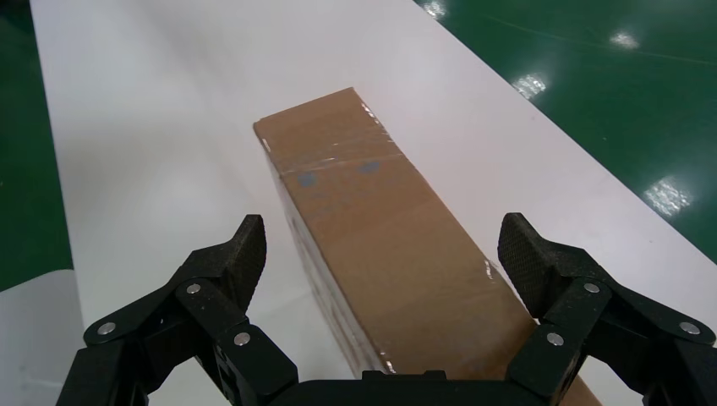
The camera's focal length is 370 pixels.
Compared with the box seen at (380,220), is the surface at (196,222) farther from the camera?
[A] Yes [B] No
[A]
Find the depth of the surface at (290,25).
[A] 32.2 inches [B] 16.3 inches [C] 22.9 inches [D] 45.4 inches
[C]
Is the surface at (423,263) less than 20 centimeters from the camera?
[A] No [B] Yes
[B]
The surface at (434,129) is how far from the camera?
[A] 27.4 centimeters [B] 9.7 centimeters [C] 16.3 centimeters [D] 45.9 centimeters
[D]
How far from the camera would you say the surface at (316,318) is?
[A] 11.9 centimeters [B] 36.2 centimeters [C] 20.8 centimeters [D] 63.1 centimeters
[B]
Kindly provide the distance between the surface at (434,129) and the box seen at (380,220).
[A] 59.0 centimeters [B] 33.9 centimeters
[B]
